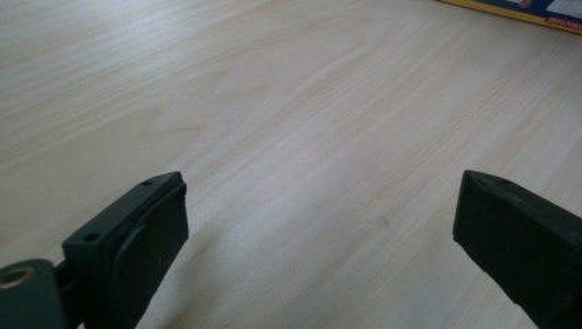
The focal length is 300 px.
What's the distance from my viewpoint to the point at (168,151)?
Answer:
5.2 in.
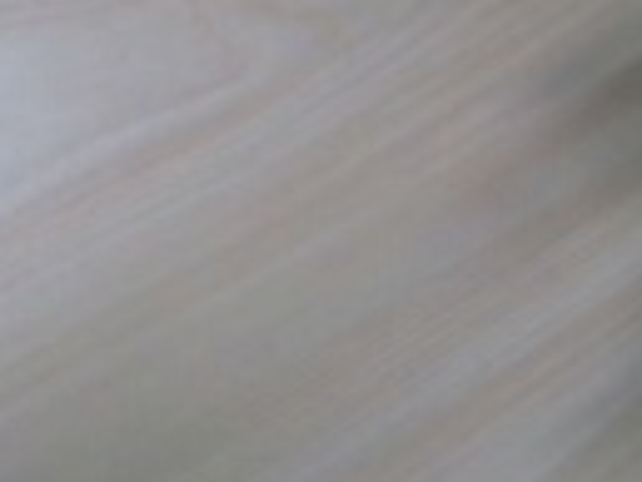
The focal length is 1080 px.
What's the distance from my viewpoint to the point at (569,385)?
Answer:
11.5 in.
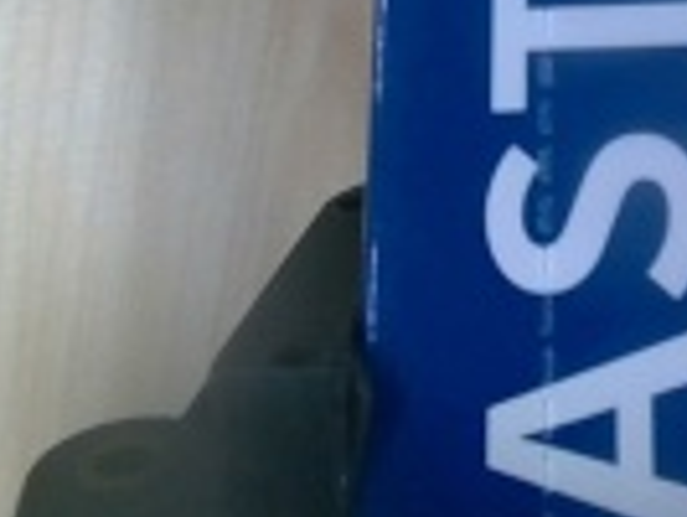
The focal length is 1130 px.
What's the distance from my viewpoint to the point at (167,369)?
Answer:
8.1 in.
